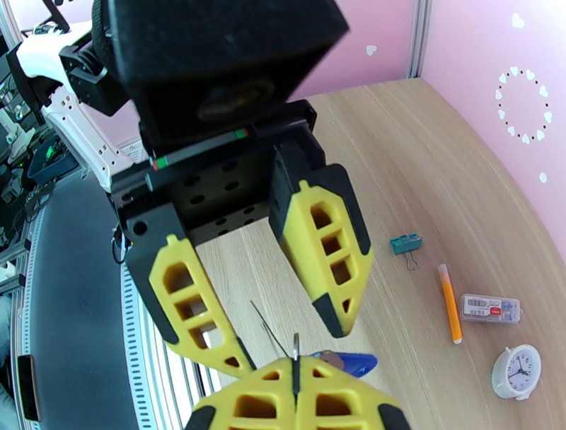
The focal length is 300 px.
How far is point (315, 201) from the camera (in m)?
0.116
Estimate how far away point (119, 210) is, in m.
0.109
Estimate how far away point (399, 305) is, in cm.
42.5
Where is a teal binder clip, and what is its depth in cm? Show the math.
Position in the image: (405, 245)
Opposite edges: (403, 234), (415, 269)
Span in pixels = sqrt((415 - 403)^2 + (269 - 234)^2) = 37 px
Physical span: about 6.0 cm
Depth = focal length * physical span / span in pixels = 300 * 6.0 / 37 = 48.6 cm
